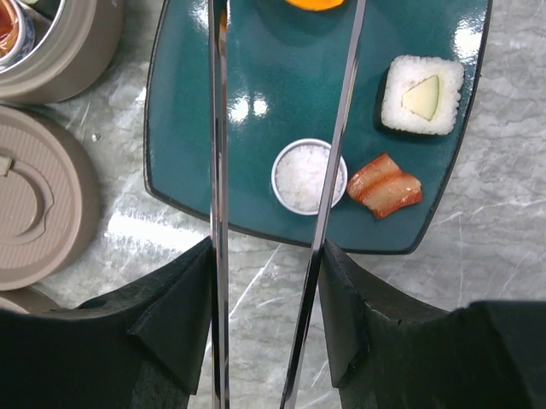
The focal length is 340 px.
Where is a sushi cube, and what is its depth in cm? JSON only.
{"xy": [422, 95], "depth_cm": 17.9}
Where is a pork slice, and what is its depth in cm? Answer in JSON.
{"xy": [386, 184], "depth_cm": 19.6}
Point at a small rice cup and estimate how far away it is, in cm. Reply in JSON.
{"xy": [309, 176], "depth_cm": 18.5}
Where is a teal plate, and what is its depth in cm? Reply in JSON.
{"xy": [188, 128], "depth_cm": 19.7}
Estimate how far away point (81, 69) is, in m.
0.183
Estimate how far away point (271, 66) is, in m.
0.199
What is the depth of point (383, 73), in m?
0.198
